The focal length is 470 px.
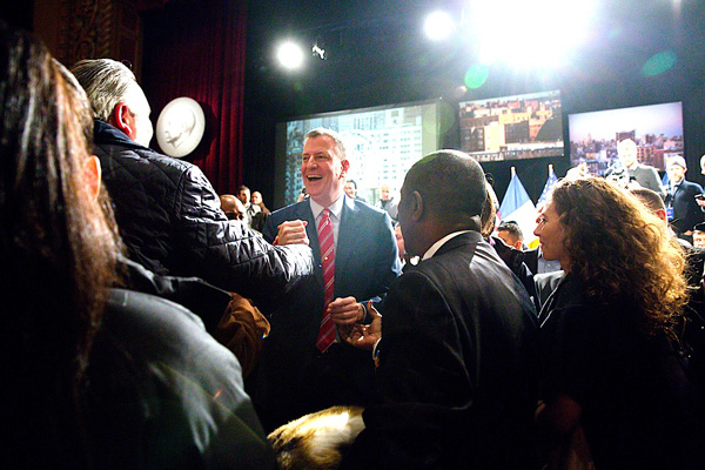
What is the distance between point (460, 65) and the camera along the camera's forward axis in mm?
6789

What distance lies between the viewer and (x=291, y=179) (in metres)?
7.73

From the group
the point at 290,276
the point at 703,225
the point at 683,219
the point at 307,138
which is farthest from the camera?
the point at 683,219

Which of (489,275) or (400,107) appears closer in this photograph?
(489,275)

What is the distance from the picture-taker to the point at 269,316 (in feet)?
6.68

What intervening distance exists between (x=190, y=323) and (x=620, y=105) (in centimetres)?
708

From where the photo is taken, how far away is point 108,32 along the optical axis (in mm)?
6453

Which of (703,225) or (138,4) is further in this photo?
(138,4)

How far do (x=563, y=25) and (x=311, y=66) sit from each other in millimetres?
3614

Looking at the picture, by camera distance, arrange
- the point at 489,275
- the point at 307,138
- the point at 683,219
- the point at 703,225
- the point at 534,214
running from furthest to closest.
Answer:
the point at 534,214 → the point at 683,219 → the point at 703,225 → the point at 307,138 → the point at 489,275

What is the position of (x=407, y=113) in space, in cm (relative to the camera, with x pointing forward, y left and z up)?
(693, -81, 180)

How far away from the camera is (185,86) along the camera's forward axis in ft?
24.1

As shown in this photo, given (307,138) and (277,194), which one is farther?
(277,194)

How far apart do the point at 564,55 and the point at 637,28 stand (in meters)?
0.89

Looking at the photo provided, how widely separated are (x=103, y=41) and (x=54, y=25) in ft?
2.39

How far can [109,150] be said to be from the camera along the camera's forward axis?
1098mm

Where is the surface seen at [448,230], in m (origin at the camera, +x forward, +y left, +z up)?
(1.21, -0.25, 0.01)

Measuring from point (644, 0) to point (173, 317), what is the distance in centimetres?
716

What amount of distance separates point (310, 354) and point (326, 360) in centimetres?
7

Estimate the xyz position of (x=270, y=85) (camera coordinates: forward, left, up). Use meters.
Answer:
(7.74, 1.35, 2.47)

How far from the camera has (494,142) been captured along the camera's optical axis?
675 centimetres

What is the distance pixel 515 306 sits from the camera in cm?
114

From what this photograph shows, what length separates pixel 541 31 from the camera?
19.9ft
